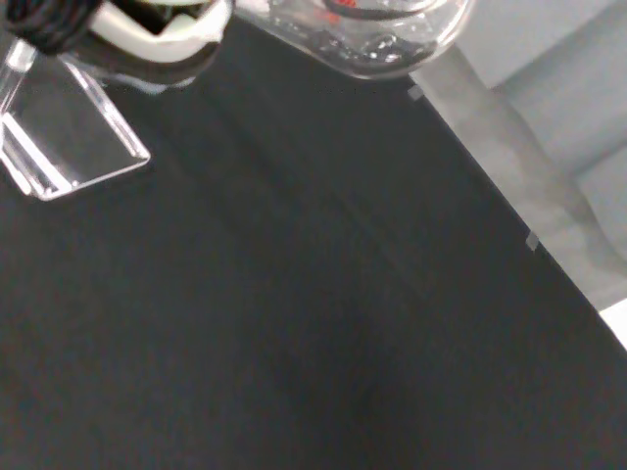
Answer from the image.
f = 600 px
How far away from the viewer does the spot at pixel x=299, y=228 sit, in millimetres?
approximately 533 mm
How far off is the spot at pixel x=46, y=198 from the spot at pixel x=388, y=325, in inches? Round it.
approximately 12 in
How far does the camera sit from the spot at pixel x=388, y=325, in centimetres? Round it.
approximately 55 cm
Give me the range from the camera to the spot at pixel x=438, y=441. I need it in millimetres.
approximately 515 mm
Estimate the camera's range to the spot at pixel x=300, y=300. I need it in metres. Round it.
approximately 0.49 m
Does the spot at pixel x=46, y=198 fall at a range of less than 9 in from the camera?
no
